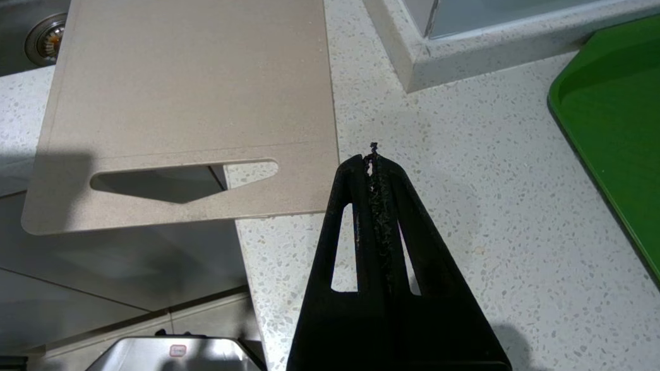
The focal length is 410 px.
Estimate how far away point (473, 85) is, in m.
0.357
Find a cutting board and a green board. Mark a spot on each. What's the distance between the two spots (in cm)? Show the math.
Cutting board: at (192, 85), depth ~ 35.7 cm
Green board: at (642, 91), depth ~ 35.1 cm
Offset in the image plane ~ 39.6 cm
Depth offset = 35.7 - 35.1 = 0.6 cm
Distance = sqrt(offset in the image plane**2 + depth offset**2) = sqrt(39.6**2 + 0.6**2) = 39.6 cm
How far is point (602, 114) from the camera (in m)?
0.342
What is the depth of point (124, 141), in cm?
33.6
